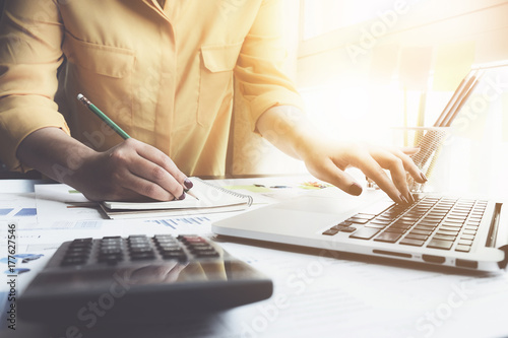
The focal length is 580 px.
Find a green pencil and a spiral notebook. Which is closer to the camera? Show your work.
Green pencil: pixel (103, 116), depth ≈ 77.3 cm
Spiral notebook: pixel (183, 207), depth ≈ 68.5 cm
Depths: 68.5 < 77.3
Closer: spiral notebook
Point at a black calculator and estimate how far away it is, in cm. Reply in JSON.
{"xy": [138, 281], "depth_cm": 40.1}
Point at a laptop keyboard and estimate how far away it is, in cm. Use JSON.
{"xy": [419, 222], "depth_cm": 55.7}
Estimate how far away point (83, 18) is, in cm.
102.6
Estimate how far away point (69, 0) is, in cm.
100.4
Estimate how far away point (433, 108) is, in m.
0.92
